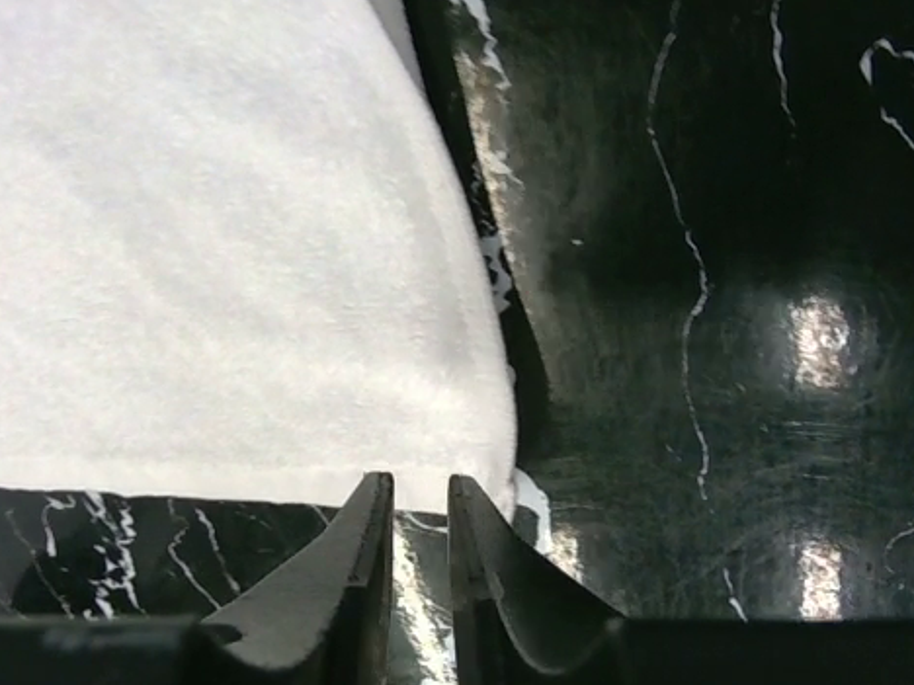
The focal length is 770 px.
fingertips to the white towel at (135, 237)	11.7 cm
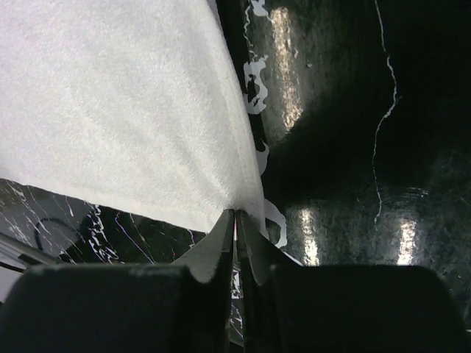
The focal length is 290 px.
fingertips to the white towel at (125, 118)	7.5 cm
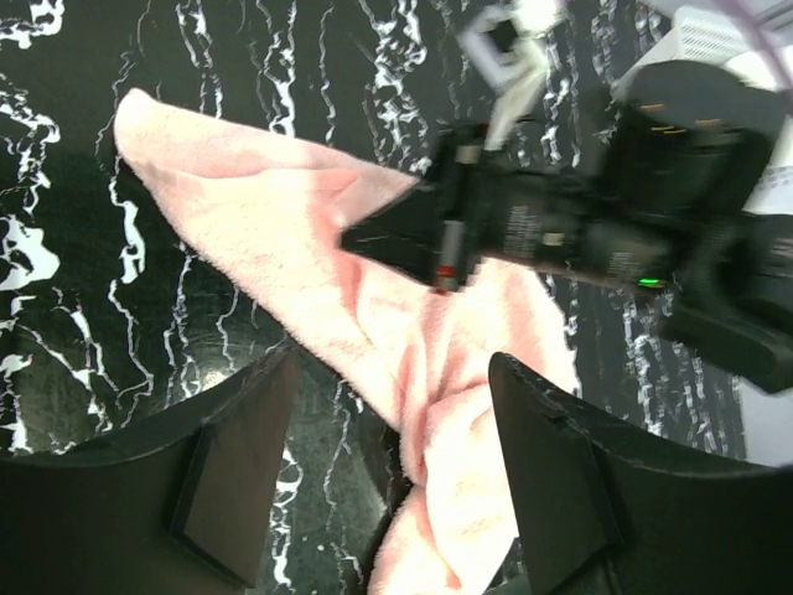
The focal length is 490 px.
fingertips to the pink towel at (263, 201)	23.1 cm
